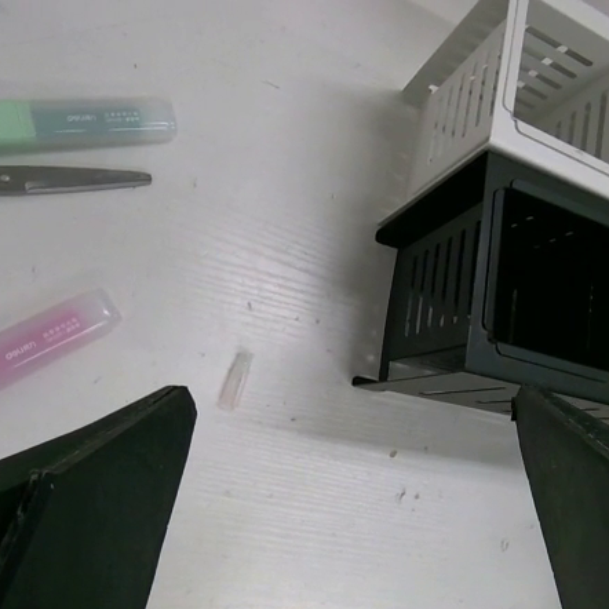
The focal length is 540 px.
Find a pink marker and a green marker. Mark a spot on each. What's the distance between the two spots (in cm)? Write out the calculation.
Pink marker: at (19, 358), depth ≈ 26.1 cm
Green marker: at (54, 124), depth ≈ 28.1 cm
Gap across the image ≈ 12.2 cm
Depth gap = 28.1 - 26.1 = 2.0 cm
Total distance = √(gap across the image² + depth gap²) = √(12.2² + 2.0²) = 12.4 cm
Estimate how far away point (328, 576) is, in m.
0.32
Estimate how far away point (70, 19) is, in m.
0.30
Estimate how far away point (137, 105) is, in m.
0.30
